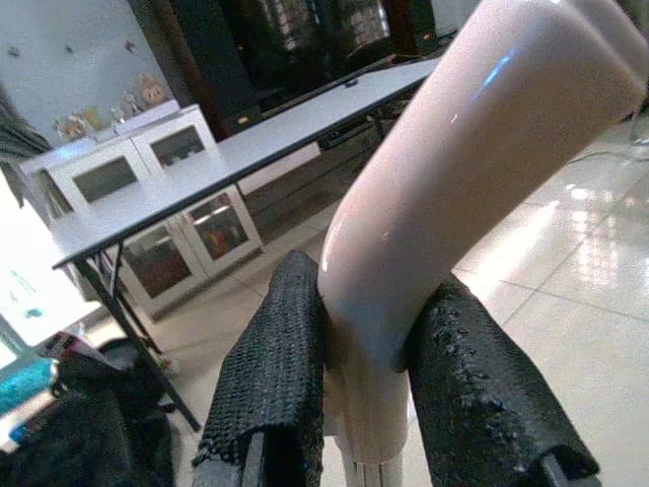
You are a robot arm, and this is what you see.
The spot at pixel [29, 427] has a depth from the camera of 1128 millimeters.
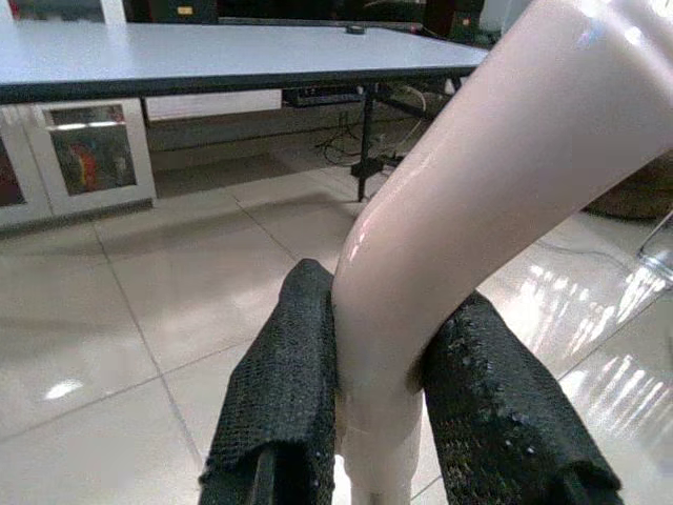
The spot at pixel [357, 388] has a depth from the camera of 82 millimeters.
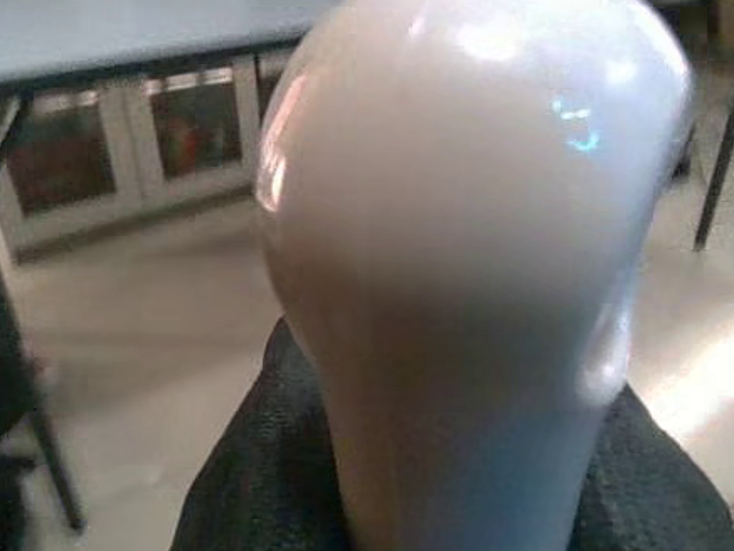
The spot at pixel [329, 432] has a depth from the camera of 62 millimeters.
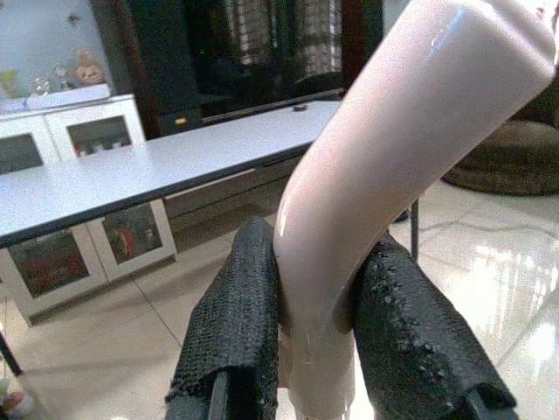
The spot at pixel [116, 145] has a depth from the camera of 1450 millimeters.
